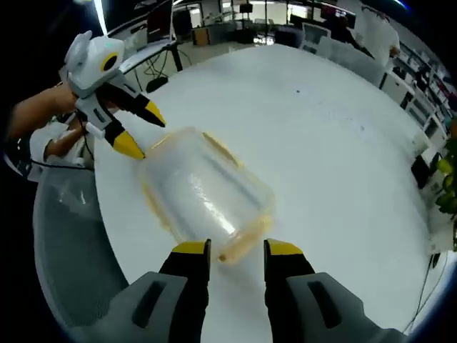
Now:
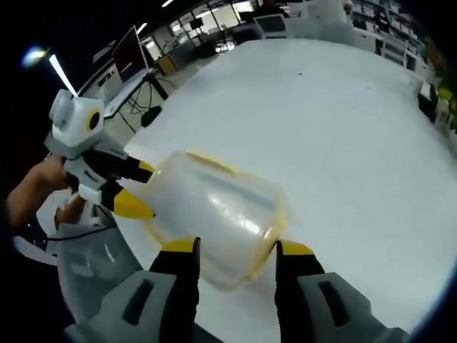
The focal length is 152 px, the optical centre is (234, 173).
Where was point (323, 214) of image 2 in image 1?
[238, 219]
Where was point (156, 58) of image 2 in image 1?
[195, 26]
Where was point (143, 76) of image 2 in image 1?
[164, 45]
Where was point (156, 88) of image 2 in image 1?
[174, 59]
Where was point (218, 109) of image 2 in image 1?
[208, 99]
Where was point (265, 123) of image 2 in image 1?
[235, 125]
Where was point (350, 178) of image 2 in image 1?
[280, 200]
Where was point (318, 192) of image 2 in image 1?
[243, 199]
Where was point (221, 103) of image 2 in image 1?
[213, 94]
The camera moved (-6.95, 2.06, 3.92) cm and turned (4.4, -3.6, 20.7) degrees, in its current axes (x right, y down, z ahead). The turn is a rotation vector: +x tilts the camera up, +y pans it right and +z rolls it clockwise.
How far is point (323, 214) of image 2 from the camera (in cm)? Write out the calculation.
Match in image 1: (238, 219)
Lens distortion: too large to triangulate
Estimated depth ≈ 16.3 cm
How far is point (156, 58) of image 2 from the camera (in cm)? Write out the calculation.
Match in image 1: (195, 26)
Lens distortion: too large to triangulate
Estimated depth ≈ 352.8 cm
